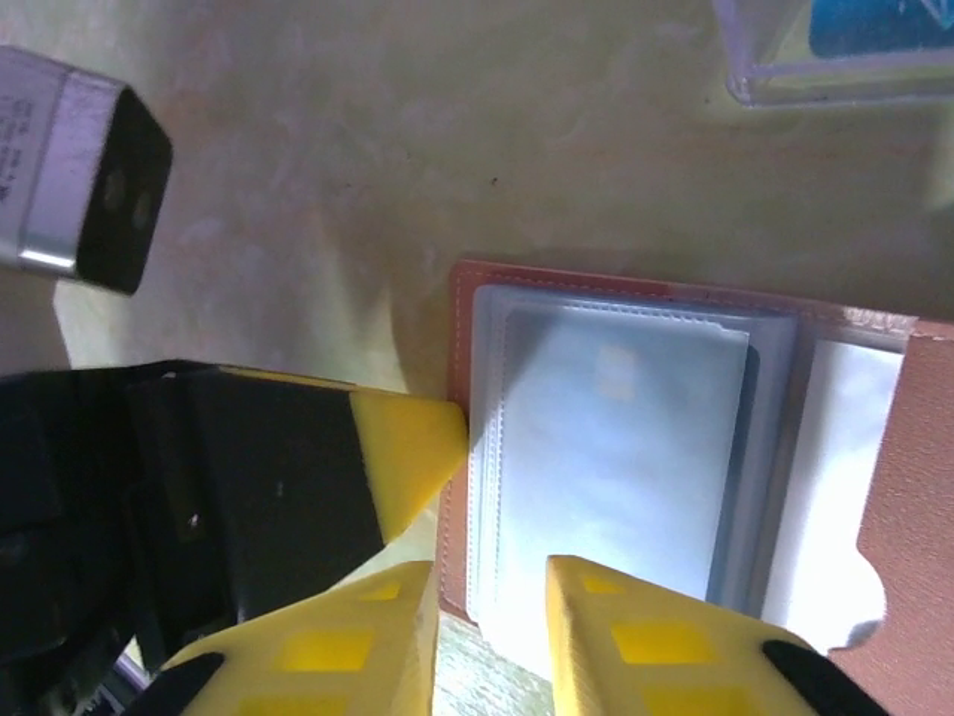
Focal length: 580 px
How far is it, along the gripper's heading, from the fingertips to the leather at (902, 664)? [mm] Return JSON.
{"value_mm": 7}
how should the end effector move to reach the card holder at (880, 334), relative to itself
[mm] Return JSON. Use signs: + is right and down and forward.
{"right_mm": 70, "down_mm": -32, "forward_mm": 27}
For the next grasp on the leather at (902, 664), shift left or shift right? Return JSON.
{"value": "right"}
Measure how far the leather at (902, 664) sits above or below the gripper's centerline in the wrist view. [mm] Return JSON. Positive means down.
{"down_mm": 28}
